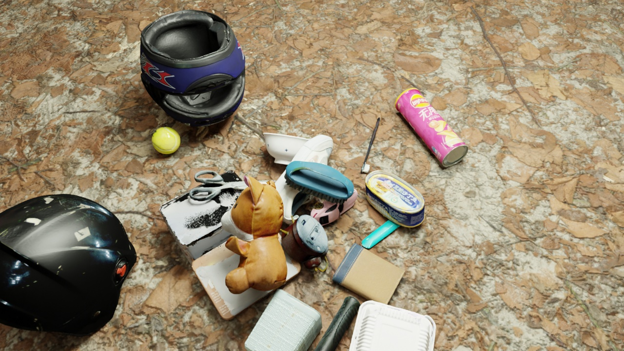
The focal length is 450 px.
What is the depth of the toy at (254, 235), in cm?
78.7
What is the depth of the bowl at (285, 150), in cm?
102.7
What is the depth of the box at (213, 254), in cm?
88.4
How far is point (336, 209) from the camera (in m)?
0.921
